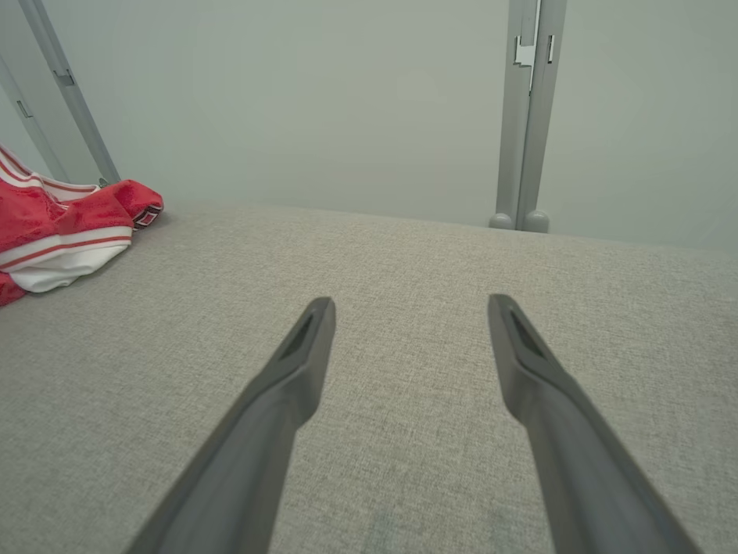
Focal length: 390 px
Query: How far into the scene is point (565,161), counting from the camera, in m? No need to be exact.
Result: Depth: 0.56m.
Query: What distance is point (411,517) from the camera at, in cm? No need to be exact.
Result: Roughly 15cm.
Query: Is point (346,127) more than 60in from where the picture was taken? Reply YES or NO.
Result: NO
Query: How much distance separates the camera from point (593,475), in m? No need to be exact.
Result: About 0.06m.
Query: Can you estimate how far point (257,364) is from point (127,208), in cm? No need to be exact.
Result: It comes to 26cm.
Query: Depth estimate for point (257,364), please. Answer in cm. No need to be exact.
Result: I'd estimate 23cm.
